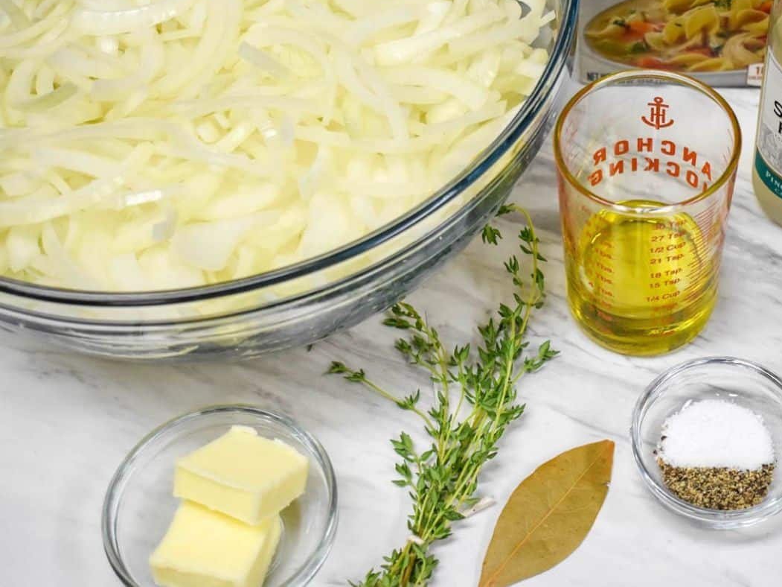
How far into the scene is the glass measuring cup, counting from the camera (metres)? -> 0.603 metres
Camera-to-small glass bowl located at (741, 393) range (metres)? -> 0.622 metres
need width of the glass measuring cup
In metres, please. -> 0.058 metres
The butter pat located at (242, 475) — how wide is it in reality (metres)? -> 0.030 metres
